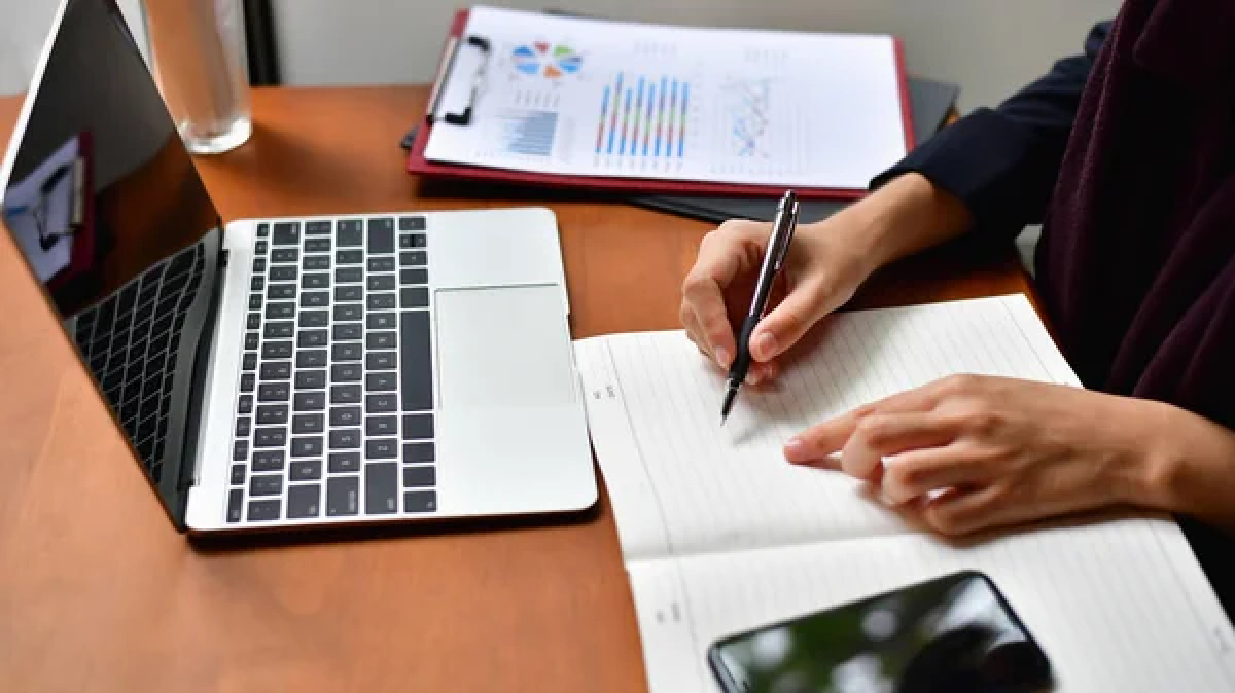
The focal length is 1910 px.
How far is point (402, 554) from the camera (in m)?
0.93
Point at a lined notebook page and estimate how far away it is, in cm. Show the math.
Location: (746, 455)
Edge pixels: (606, 480), (1046, 336)
Apparent size = sqrt((1046 - 606)**2 + (480 - 336)**2) = 463 px
True size ~ 23.7 cm
Distance = focal length * true size / apparent size = 1910 * 23.7 / 463 = 97.8 cm
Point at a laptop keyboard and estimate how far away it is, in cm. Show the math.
Location: (336, 375)
Edge pixels: (322, 517), (350, 219)
Apparent size = sqrt((350 - 322)**2 + (517 - 219)**2) = 299 px
True size ~ 15.8 cm
Distance = focal length * true size / apparent size = 1910 * 15.8 / 299 = 100.9 cm
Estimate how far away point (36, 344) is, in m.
1.04
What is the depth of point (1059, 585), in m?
0.89
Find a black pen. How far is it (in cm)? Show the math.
Location: (760, 295)
Edge pixels: (721, 424), (791, 190)
Apparent size = sqrt((791 - 721)**2 + (424 - 190)**2) = 244 px
True size ~ 13.1 cm
Distance = focal length * true size / apparent size = 1910 * 13.1 / 244 = 102.5 cm
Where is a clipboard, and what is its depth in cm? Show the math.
Location: (591, 179)
Edge pixels: (418, 134), (912, 147)
Apparent size = sqrt((912 - 418)**2 + (147 - 134)**2) = 494 px
True size ~ 31.3 cm
Distance = focal length * true size / apparent size = 1910 * 31.3 / 494 = 121.0 cm
